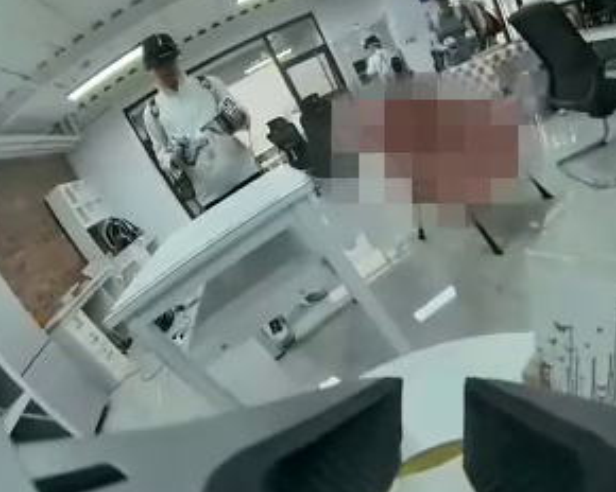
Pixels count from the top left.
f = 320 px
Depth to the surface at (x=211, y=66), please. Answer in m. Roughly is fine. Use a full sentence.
The surface at (x=211, y=66) appears at a camera distance of 4.40m.

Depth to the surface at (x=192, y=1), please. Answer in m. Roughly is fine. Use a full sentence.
The surface at (x=192, y=1) appears at a camera distance of 2.94m.

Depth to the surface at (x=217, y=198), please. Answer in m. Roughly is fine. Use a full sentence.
The surface at (x=217, y=198) appears at a camera distance of 1.65m.

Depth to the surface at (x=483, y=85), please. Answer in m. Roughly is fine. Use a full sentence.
The surface at (x=483, y=85) appears at a camera distance of 1.87m.

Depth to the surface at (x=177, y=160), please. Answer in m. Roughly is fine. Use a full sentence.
The surface at (x=177, y=160) appears at a camera distance of 1.49m.

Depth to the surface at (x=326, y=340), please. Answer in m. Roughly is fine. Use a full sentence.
The surface at (x=326, y=340) appears at a camera distance of 1.56m.

